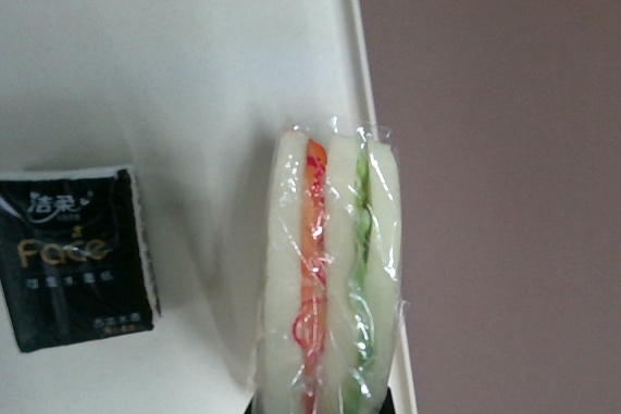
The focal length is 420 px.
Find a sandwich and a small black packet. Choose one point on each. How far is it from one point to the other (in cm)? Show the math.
Sandwich: pixel (332, 315), depth ≈ 12.9 cm
Small black packet: pixel (78, 256), depth ≈ 17.1 cm
Gap in the image plane ≈ 10.8 cm
Depth gap = 17.1 - 12.9 = 4.2 cm
Distance = sqrt(gap in the image plane^2 + depth gap^2) = sqrt(10.8^2 + 4.2^2) = 11.6 cm
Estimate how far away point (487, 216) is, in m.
0.261
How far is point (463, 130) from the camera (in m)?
0.246
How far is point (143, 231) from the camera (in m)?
0.193
